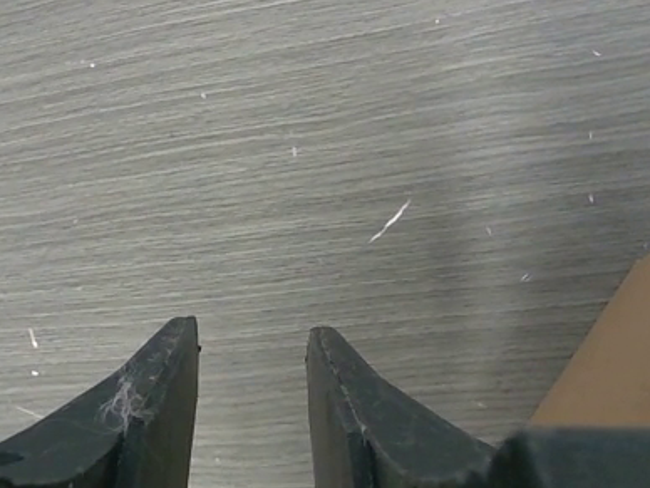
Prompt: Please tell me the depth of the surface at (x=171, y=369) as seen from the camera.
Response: Around 10.9 cm

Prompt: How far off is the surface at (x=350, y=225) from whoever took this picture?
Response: Around 30.1 cm

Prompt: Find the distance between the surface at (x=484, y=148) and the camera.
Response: Around 29.6 cm

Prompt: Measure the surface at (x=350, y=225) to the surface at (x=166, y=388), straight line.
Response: Around 20.6 cm

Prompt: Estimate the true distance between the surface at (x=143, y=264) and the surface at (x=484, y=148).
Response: Around 16.7 cm

